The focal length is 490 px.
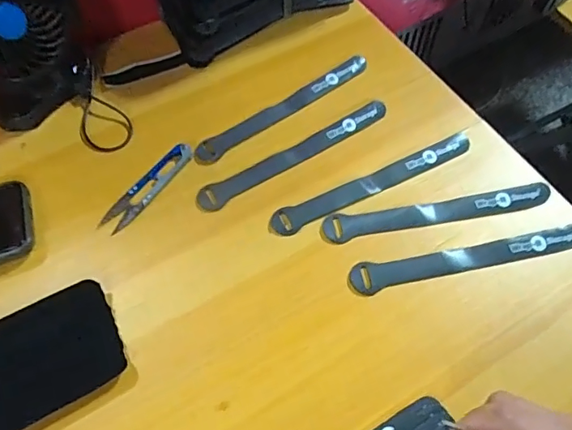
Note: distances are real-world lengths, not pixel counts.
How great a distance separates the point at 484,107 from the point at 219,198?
100.1 centimetres

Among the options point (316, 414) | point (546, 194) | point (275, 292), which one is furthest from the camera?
point (546, 194)

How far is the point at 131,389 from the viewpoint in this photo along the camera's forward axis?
354mm

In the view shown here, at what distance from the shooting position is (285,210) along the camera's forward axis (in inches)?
16.70

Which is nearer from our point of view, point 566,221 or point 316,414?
point 316,414

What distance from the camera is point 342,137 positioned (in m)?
0.462

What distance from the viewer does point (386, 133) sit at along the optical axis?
462 mm

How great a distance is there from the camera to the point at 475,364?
373 millimetres

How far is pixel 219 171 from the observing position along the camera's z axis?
0.445m

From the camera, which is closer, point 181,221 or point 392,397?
point 392,397

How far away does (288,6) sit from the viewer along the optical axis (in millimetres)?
514

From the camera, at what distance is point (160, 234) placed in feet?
1.359

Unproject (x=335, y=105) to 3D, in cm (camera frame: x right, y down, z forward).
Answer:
(4.8, -10.6, 47.8)

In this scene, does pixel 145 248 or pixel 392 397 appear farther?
pixel 145 248

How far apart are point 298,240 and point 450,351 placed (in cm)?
14.6

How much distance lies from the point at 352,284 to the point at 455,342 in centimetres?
9.0

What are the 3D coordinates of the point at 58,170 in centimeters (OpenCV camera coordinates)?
(-20.7, -4.0, 44.8)

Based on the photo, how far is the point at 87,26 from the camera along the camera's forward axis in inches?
19.63

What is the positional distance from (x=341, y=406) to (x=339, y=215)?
0.153 metres

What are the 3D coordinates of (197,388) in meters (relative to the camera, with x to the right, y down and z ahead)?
(-0.064, 0.124, 0.353)

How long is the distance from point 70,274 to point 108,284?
3.3cm

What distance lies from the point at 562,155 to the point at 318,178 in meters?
0.903

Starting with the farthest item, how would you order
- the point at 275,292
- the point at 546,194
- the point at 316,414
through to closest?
the point at 546,194 > the point at 275,292 > the point at 316,414
